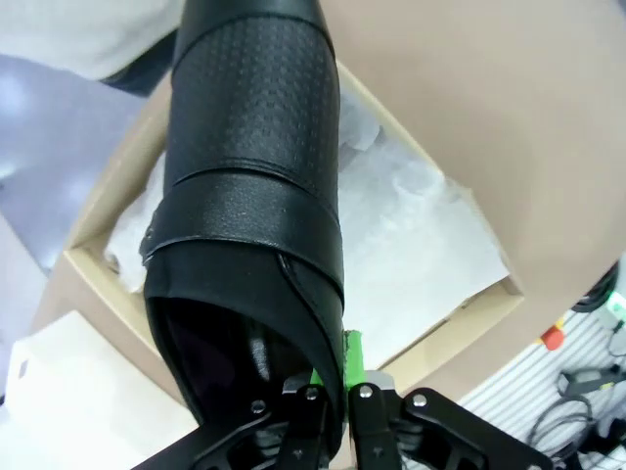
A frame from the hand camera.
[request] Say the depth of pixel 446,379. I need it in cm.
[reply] approx. 46.1 centimetres
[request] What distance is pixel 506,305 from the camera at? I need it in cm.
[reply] approx. 37.9 centimetres
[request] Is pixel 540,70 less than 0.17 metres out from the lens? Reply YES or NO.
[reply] NO
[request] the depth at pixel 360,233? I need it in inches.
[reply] approx. 11.3 inches
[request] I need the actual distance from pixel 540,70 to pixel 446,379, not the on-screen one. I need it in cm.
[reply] approx. 43.0 centimetres
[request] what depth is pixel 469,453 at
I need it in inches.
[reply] approx. 3.0 inches
